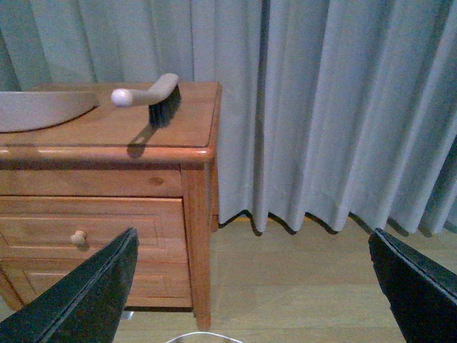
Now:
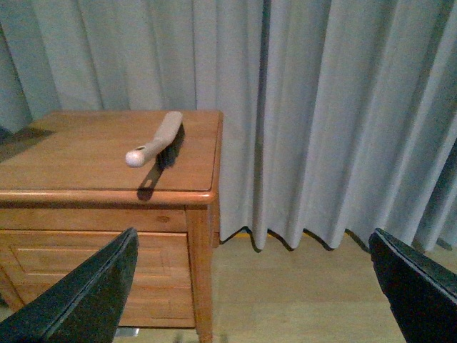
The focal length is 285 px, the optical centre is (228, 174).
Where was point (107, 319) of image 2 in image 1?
on the gripper
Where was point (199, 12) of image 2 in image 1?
out of view
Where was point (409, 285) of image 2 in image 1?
on the gripper
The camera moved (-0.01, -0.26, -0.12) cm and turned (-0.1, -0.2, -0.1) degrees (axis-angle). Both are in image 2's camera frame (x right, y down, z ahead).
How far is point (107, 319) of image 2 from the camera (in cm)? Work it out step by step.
Same point in image 1: it moves with the camera, so can't triangulate
Depth by eye ≈ 8.1 cm
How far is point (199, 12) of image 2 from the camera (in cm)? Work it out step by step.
Same point in image 1: out of view, so can't triangulate
Depth by eye ≈ 67.7 cm
